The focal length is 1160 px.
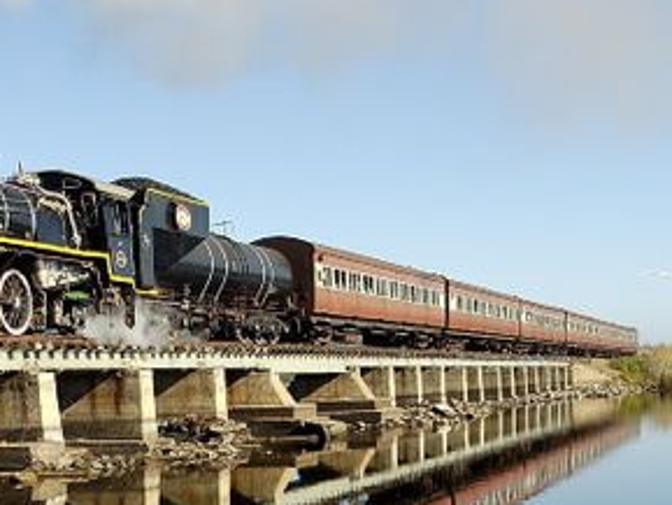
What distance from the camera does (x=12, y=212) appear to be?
952 inches

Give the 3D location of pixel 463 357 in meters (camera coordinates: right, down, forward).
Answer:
(5.83, 4.98, 55.89)

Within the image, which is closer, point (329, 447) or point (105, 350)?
point (105, 350)

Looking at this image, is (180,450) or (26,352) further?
(180,450)

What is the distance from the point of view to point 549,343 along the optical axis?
7024cm

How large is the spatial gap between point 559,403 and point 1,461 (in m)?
46.8

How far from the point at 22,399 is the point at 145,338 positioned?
5955 mm

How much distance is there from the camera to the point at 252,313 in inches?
1391

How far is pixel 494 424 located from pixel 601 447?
10.9 m

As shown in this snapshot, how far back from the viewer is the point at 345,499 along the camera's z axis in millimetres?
21512

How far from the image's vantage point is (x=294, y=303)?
3768cm

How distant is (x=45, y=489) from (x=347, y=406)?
1864 centimetres

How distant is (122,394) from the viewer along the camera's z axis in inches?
1101

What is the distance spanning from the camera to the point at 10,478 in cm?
2312

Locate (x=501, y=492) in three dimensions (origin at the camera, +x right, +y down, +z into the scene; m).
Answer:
(3.24, 4.81, 23.76)

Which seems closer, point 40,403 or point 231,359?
point 40,403

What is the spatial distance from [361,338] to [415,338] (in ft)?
18.6

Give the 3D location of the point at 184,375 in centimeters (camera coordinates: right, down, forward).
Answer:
(-419, 343, 3202)

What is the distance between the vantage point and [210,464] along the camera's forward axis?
92.2ft

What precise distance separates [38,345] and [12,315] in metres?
1.73
